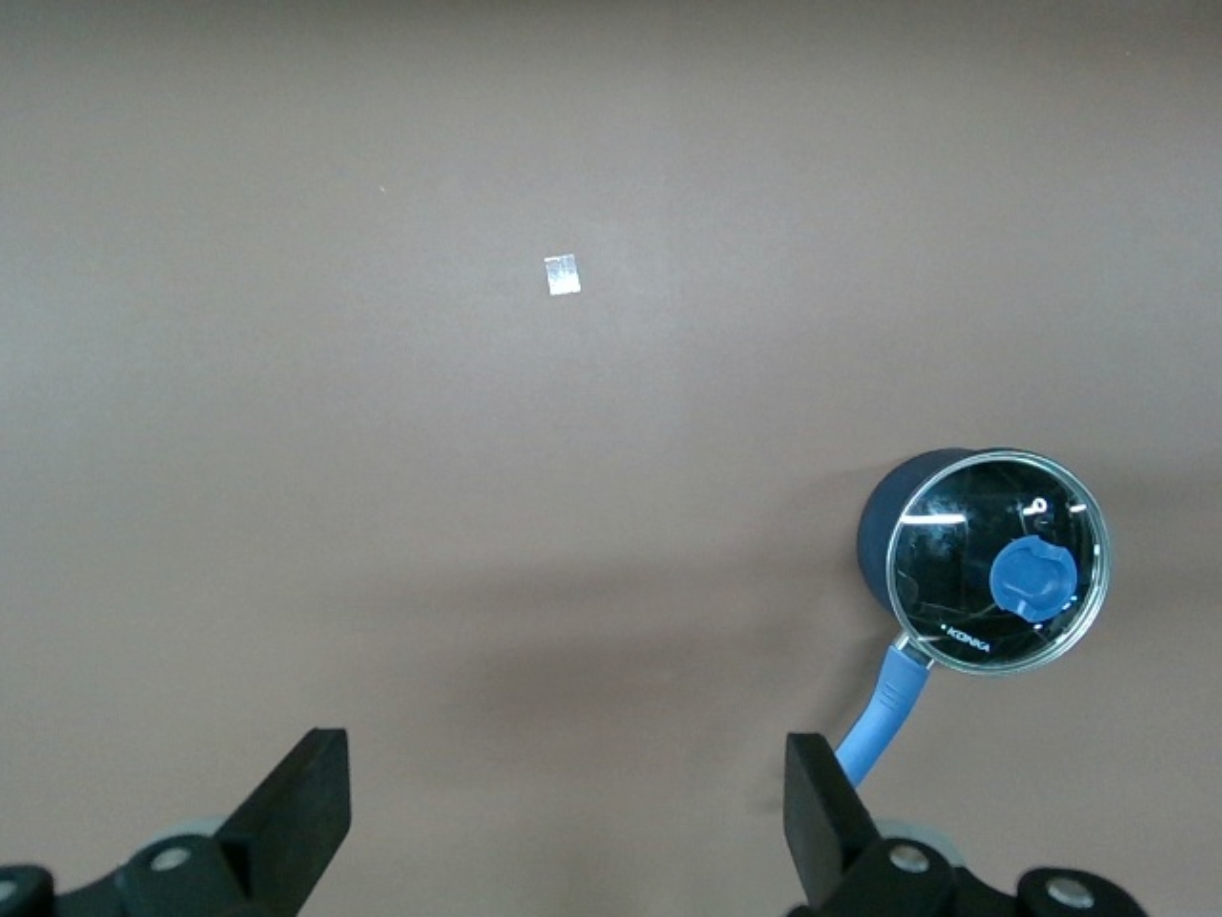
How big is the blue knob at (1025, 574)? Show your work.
Real size: about 5.9 cm
Opposite edges: (995, 559), (1070, 597)
Apparent size = sqrt((1070 - 995)^2 + (597 - 559)^2) = 84 px
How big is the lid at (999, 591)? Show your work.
Real size: about 16.9 cm
Opposite edges: (999, 449), (999, 673)
Apparent size = 673 - 449 = 224 px
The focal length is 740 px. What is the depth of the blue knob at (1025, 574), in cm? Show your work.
Distance = focal length * real size / apparent size = 740 * 5.9 / 84 = 52.0 cm
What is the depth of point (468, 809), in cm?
64.5
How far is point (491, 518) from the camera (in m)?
0.621
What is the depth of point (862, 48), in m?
0.590
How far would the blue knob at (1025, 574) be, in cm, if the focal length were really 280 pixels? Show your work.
Distance = focal length * real size / apparent size = 280 * 5.9 / 84 = 19.7 cm
